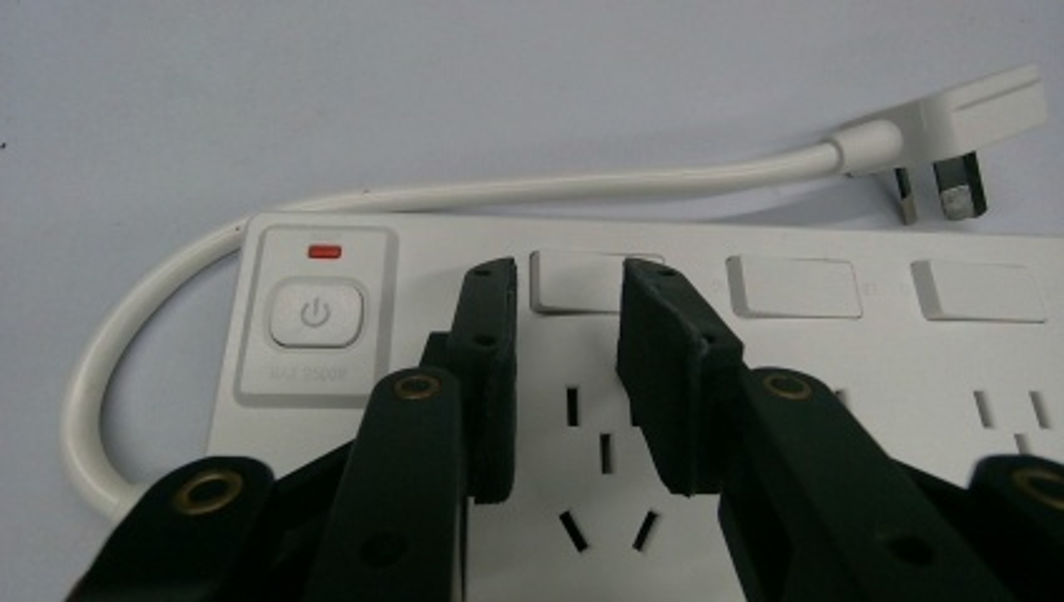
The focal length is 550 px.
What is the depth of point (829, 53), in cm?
17.9
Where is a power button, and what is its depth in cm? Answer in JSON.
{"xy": [314, 312], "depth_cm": 10.9}
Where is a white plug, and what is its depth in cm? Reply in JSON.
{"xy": [964, 119], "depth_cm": 13.0}
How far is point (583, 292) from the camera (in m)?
0.116
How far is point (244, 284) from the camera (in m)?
0.113
